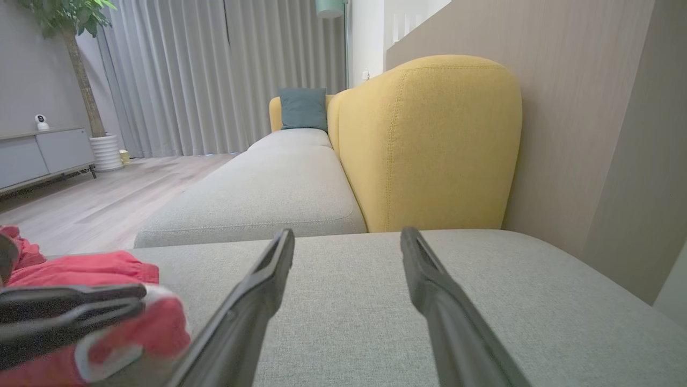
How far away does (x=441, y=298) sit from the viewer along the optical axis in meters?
0.074

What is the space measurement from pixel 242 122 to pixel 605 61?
3.729m

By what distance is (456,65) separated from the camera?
0.502 meters

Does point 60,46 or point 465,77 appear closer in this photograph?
point 465,77

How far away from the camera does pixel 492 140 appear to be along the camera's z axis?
529 mm

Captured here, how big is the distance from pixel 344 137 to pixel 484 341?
1221mm

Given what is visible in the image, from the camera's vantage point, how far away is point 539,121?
520 millimetres

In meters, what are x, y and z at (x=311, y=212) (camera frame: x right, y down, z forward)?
(-0.079, -0.006, 0.648)

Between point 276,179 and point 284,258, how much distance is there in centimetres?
76.4

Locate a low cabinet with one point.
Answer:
[37,156]

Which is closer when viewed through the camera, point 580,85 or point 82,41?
point 580,85

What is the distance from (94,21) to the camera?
234.7cm

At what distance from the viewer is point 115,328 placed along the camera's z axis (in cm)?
15.1

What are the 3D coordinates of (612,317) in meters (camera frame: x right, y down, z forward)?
(0.281, 0.107, 0.263)

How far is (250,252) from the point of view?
0.411 meters

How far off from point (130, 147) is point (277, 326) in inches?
172.73

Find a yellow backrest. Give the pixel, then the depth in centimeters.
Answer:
(429, 145), 52.3 centimeters

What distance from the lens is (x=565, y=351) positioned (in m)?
0.228

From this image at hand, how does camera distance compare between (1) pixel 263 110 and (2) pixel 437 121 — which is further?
(1) pixel 263 110
